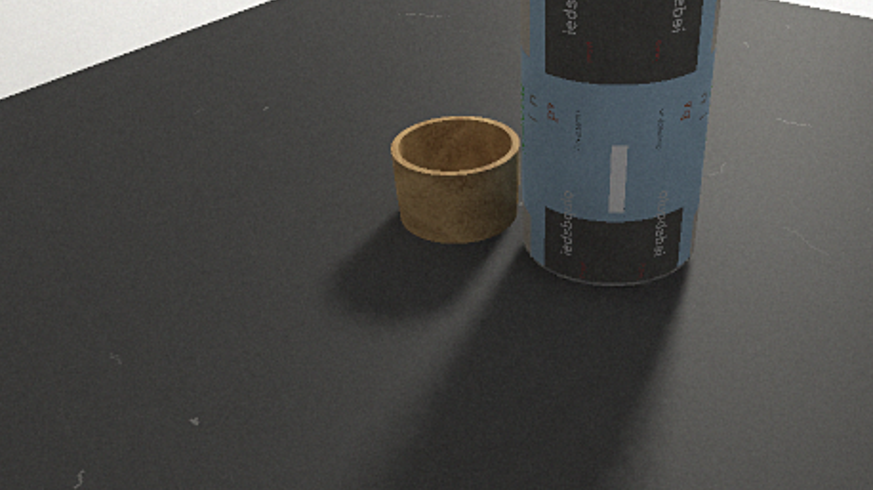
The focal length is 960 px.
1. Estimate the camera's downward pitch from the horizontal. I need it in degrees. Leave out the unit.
33
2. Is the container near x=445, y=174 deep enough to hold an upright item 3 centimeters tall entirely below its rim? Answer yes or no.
No
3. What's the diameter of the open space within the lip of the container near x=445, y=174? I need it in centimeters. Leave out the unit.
4
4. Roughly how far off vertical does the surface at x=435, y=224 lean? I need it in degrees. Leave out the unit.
3
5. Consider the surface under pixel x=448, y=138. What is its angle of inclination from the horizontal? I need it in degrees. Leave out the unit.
88
